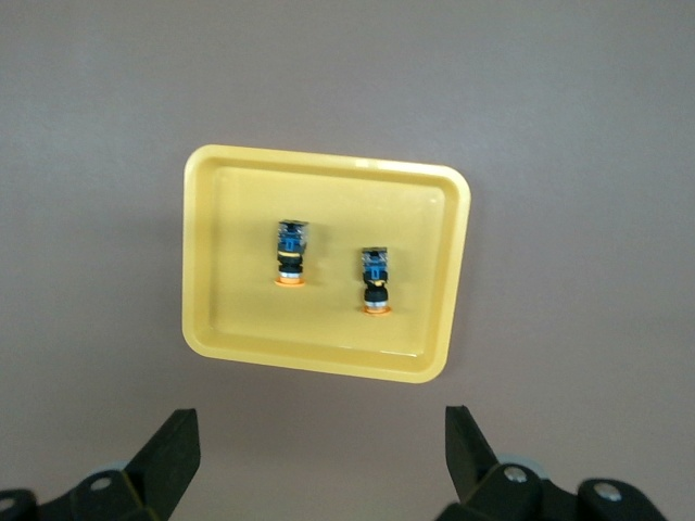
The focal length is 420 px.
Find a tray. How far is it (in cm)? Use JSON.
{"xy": [358, 203], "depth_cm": 50.9}
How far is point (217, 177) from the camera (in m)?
0.517
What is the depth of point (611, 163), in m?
0.472
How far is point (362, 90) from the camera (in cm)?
48.3
